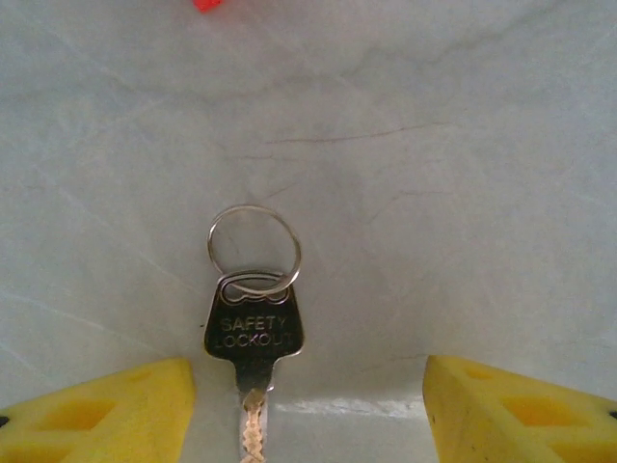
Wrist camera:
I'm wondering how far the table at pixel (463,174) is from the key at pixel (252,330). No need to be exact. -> approx. 6 centimetres
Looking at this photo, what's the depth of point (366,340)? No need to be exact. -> approx. 9 centimetres
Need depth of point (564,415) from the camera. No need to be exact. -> approx. 7 centimetres
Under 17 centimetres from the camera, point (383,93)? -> yep
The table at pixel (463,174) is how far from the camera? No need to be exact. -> approx. 9 centimetres
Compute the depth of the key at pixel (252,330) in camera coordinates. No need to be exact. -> approx. 9 centimetres
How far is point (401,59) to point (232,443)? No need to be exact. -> approx. 10 centimetres
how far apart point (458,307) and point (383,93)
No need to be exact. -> approx. 6 centimetres
